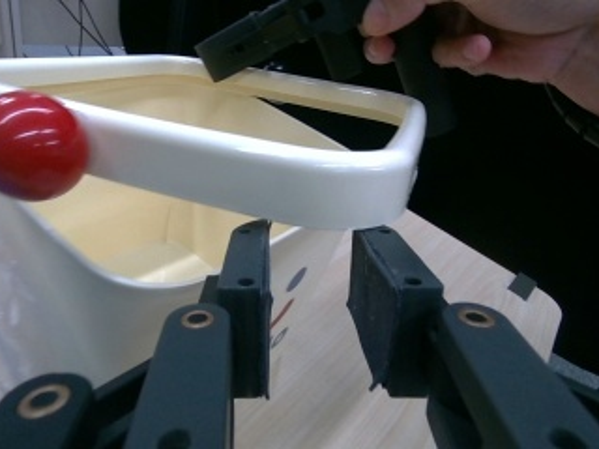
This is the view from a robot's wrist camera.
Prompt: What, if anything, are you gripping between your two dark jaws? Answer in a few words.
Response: Nothing; the jaws are open.

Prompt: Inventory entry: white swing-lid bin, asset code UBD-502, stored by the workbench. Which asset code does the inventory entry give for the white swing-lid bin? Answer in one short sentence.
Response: The asset code for the bin is UBD-502.

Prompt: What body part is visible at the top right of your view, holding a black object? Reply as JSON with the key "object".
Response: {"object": "human hand"}

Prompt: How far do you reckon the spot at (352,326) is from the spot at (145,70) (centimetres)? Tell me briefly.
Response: The spot at (352,326) and the spot at (145,70) sit about 23.5cm from each other.

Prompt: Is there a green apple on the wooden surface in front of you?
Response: No, there is no green apple on the wooden surface.

